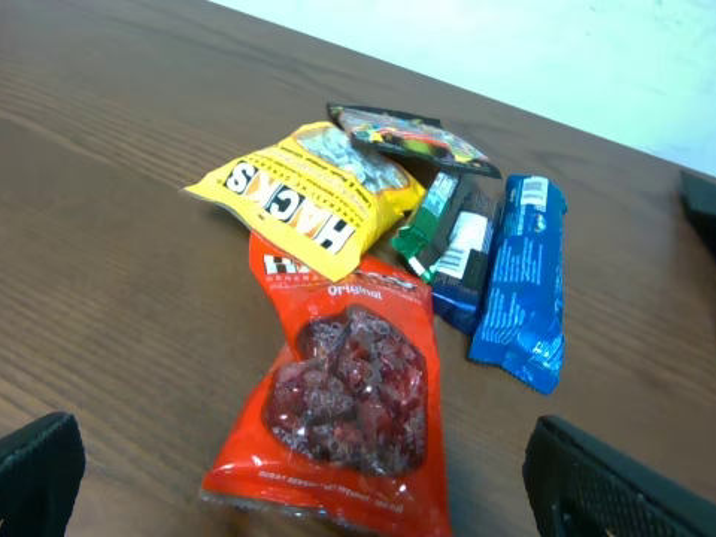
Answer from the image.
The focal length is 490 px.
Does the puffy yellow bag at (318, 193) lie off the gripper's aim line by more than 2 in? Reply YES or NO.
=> NO
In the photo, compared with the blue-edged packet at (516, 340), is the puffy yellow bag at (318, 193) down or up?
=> up
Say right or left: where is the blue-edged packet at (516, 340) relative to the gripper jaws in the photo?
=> right
